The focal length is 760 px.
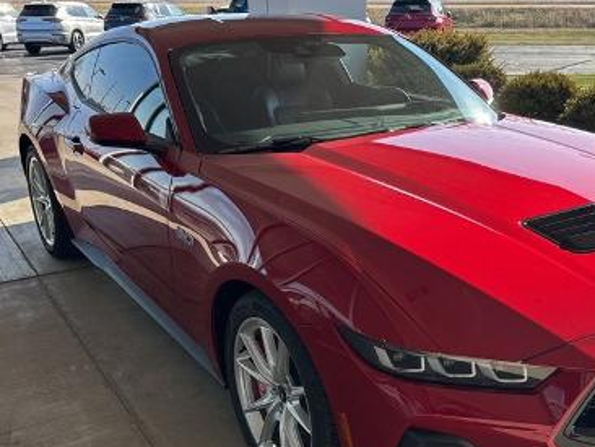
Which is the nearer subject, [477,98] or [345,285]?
[345,285]

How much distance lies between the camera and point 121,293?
4639mm

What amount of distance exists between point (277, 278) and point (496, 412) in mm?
817

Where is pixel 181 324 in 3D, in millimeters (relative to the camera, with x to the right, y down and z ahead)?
(-486, 426, 3256)

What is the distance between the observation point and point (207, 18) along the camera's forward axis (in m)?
3.97

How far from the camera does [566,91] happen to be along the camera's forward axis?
7469mm

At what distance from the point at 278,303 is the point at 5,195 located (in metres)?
5.26

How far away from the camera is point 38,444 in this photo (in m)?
3.10

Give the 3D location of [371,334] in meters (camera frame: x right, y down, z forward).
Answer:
(0.20, 0.30, 2.04)

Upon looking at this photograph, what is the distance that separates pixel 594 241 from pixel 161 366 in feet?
7.20

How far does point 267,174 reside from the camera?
9.07 ft

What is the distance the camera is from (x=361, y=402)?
2.10m

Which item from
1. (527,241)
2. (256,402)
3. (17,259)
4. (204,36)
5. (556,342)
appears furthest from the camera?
(17,259)

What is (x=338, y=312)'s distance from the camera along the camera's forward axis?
2147 millimetres

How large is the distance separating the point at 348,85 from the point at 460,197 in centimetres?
130

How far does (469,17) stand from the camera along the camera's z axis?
4439 centimetres

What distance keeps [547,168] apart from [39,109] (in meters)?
3.46

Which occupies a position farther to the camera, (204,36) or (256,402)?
(204,36)

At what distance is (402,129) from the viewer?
3.34 m

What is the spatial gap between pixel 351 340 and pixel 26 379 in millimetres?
2111

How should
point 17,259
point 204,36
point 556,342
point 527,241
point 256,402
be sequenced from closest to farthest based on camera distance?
point 556,342 < point 527,241 < point 256,402 < point 204,36 < point 17,259

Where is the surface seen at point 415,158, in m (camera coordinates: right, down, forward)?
(0.45, -0.25, 2.90)
